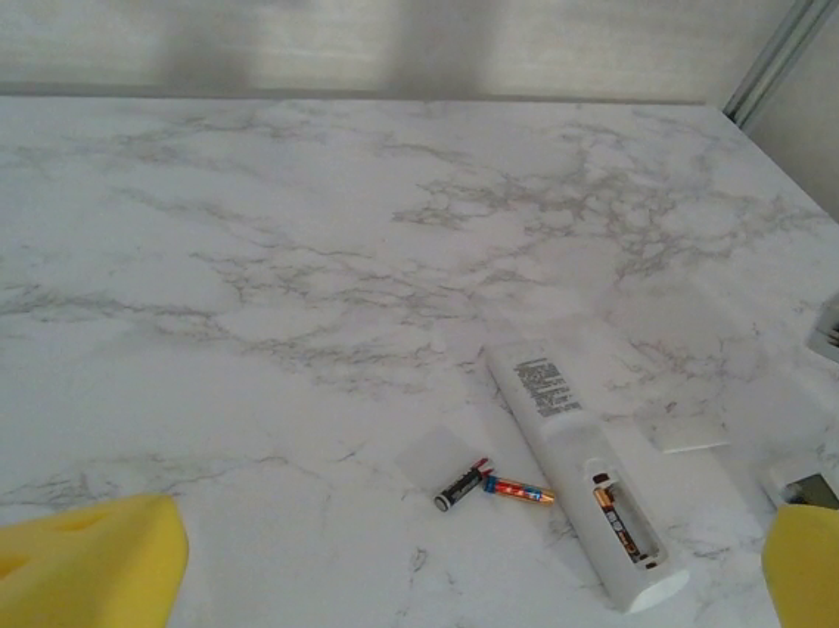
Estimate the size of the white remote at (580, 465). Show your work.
Actual span ≈ 18.1 cm
Endpoints: (512, 343), (657, 603)
Span in pixels = √((657 − 512)² + (603 − 343)²) = 298 px
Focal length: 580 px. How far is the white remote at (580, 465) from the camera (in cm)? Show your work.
Depth = focal length × actual span ÷ span in pixels = 580 × 18.1 ÷ 298 = 35.2 cm
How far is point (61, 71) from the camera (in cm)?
45.2
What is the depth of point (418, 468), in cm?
34.1
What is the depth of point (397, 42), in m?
0.549
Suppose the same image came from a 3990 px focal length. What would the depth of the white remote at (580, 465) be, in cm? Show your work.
Depth = focal length × actual span ÷ span in pixels = 3990 × 18.1 ÷ 298 = 242.3 cm
